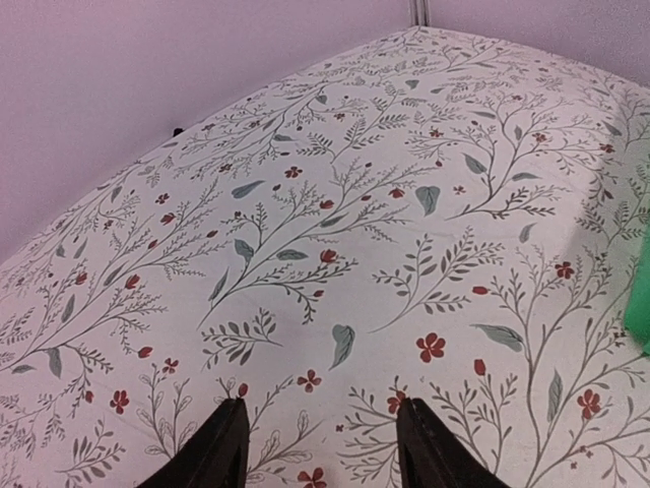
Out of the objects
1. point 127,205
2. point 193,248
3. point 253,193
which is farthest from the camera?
point 127,205

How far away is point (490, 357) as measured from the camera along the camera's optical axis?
6.41 inches

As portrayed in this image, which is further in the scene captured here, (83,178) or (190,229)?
(83,178)

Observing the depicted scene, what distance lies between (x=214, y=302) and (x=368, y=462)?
0.143 m

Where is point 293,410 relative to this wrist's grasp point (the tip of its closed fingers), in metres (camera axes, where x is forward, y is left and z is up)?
(0.073, 0.015, -0.038)

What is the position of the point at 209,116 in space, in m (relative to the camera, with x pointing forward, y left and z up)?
(0.494, 0.173, 0.190)

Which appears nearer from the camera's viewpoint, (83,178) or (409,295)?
(409,295)

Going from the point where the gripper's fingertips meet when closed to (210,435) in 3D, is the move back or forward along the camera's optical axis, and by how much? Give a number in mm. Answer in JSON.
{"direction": "back", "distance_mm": 23}

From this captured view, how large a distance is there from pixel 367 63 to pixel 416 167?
0.953 feet

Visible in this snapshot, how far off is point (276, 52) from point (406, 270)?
0.456 m

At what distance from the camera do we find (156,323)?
0.223 metres

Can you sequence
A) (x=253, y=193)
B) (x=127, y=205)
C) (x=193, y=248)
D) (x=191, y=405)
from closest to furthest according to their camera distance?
1. (x=191, y=405)
2. (x=193, y=248)
3. (x=253, y=193)
4. (x=127, y=205)

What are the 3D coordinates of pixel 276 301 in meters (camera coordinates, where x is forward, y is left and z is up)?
(0.218, 0.029, -0.040)

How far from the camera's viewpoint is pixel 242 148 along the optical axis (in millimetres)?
365

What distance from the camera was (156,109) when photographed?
43.5cm

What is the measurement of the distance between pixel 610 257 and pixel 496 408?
137 millimetres

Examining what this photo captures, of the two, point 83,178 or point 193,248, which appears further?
point 83,178

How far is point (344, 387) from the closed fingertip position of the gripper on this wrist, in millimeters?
82

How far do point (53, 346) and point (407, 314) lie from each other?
11.24 inches

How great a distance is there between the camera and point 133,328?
224mm

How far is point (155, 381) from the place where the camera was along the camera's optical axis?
7.53 inches

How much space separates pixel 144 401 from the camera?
0.183 m

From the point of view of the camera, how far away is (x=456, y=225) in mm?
231

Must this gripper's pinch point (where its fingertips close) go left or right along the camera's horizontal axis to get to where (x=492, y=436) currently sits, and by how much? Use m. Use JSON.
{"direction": "right", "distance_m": 0.082}

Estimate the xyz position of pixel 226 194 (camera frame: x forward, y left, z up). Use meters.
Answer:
(0.311, 0.088, 0.041)

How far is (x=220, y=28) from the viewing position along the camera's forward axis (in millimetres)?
431

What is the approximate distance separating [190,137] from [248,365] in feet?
1.105
